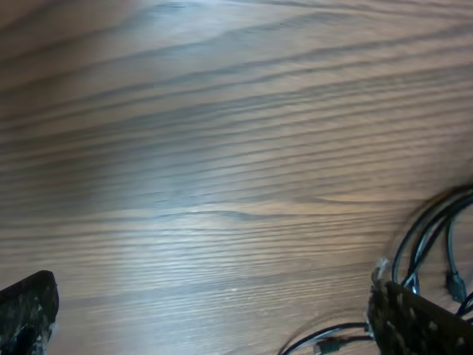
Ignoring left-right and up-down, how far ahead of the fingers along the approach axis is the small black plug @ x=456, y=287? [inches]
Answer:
7.0in
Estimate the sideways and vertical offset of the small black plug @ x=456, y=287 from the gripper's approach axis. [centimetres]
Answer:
right by 25.0cm and down by 17.6cm
